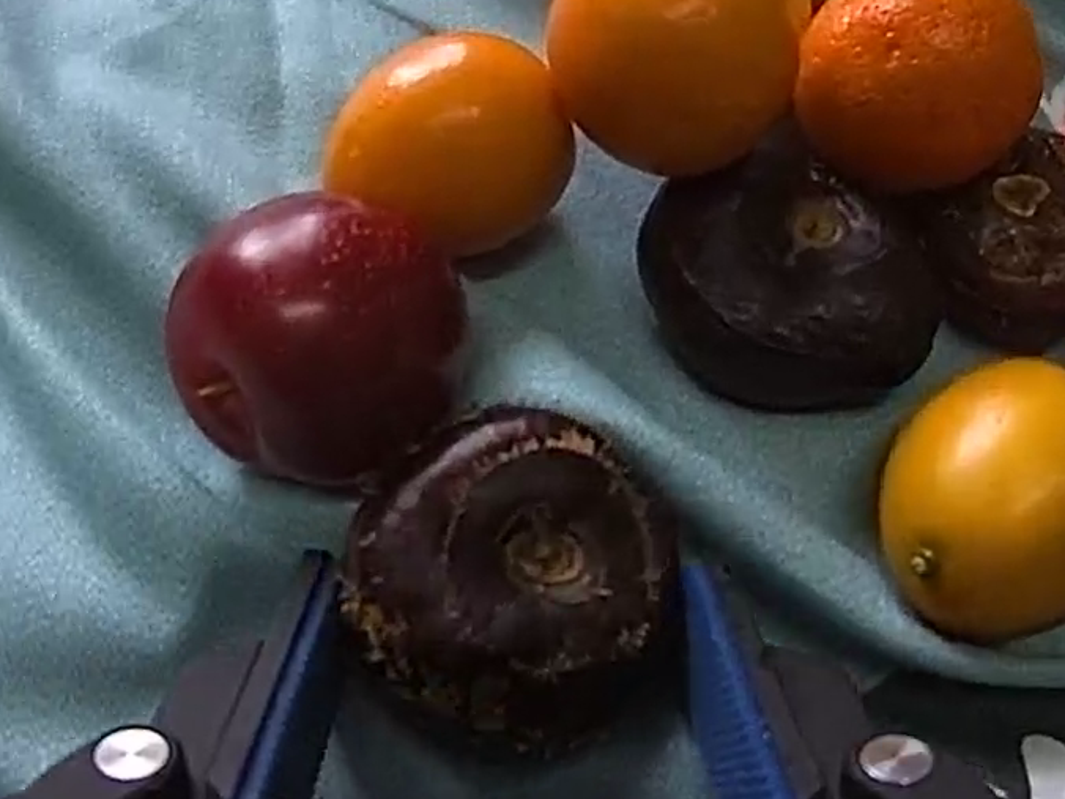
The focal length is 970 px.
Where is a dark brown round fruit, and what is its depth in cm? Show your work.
Pixel: (508, 576)
Endpoints: (398, 701), (631, 468)
Apparent span = sqrt((631 - 398)^2 + (701 - 468)^2) = 330 px
Actual span ≈ 4.0 cm
Depth = focal length * actual span / apparent span = 970 * 4.0 / 330 = 11.8 cm
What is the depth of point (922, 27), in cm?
13.5
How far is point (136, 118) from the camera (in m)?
0.156
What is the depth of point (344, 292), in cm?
11.4
